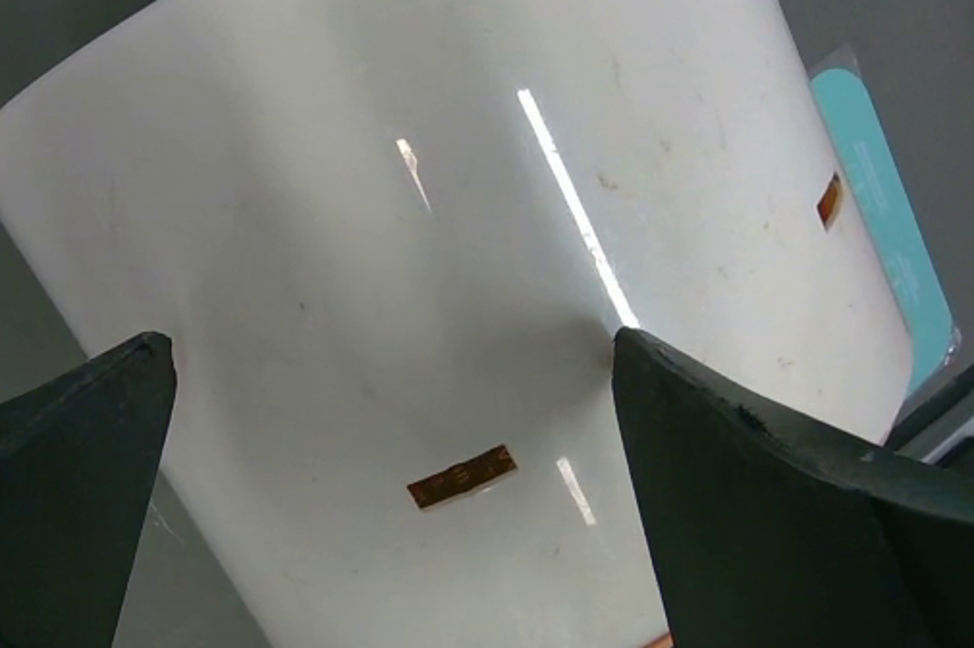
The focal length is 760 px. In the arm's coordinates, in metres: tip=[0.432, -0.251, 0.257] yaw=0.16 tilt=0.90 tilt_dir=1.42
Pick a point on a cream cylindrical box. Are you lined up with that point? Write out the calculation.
Cream cylindrical box: at (413, 232)
Spot straight below the gripper: (388, 348)
Error right in the image: about 0.003 m
Error up in the image: about 0.023 m
Image right, in the arm's axes = (cos(yaw), sin(yaw)) = (cos(0.16), sin(0.16)) = (0.987, 0.159)
Image up, in the arm's axes = (-sin(yaw), cos(yaw)) = (-0.159, 0.987)
Move = error right * image right + error up * image up = 0.003 * (0.987, 0.159) + 0.023 * (-0.159, 0.987) = (-0.001, 0.023) m
Target = tip + move = (0.432, -0.251) + (-0.001, 0.023) = (0.431, -0.228) m
Length of the move = sqrt((-0.001)^2 + 0.023^2) = 0.023 m
Lined up (within 0.02 m)? 0.023 >= 0.02, so no
